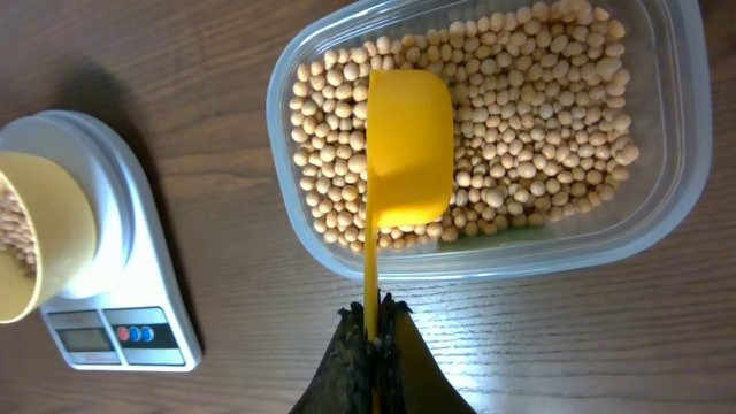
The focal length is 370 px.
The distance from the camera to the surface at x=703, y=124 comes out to 4.7 inches.
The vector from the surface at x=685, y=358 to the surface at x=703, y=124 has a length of 5.8 inches.
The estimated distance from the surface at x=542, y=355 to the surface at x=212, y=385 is 10.2 inches.
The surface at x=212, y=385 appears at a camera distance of 12.3 inches.
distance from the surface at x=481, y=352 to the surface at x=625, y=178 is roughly 5.4 inches
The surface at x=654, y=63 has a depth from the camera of 5.1 inches.
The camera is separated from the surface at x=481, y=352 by 9.2 inches.
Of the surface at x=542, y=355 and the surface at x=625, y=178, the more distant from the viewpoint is the surface at x=542, y=355.
